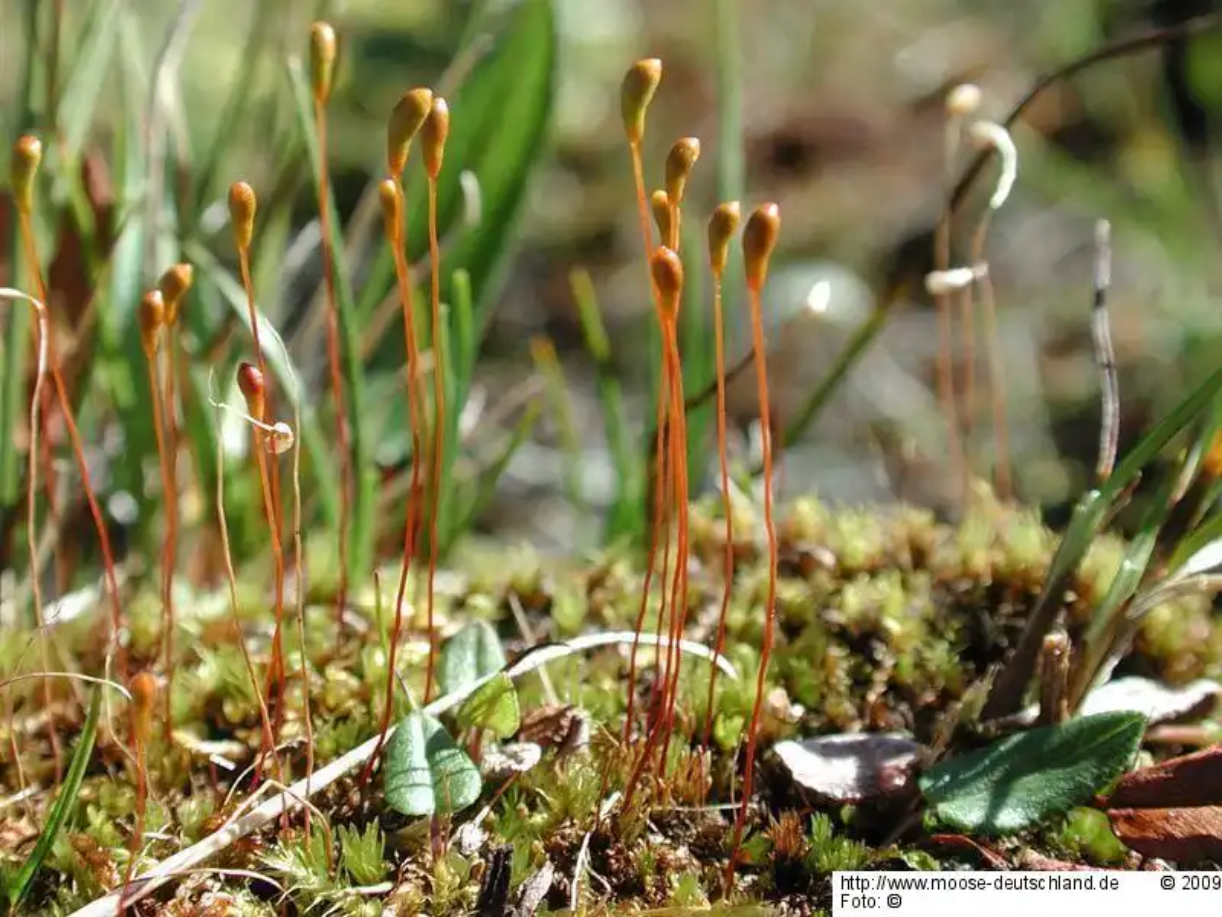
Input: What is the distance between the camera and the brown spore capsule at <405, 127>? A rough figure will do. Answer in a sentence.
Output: From the viewpoint of this photo, the brown spore capsule at <405, 127> is 5 centimeters away.
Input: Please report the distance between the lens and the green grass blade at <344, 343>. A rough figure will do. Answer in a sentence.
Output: The green grass blade at <344, 343> appears at a camera distance of 7 centimeters.
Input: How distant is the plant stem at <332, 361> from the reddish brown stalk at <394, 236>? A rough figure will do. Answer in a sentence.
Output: The real-world distance between the reddish brown stalk at <394, 236> and the plant stem at <332, 361> is approximately 1 centimeter.
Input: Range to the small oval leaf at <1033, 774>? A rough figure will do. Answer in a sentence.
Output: The distance between the lens and the small oval leaf at <1033, 774> is 5 centimeters.
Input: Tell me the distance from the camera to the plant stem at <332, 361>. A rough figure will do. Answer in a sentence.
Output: The plant stem at <332, 361> sits 6 centimeters from the camera.
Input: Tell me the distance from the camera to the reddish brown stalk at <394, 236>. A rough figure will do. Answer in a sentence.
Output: From the viewpoint of this photo, the reddish brown stalk at <394, 236> is 5 centimeters away.
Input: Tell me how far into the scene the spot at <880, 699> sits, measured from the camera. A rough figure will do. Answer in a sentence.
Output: The depth at the spot at <880, 699> is 6 centimeters.
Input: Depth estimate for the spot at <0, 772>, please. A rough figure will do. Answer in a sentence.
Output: The depth of the spot at <0, 772> is 6 centimeters.
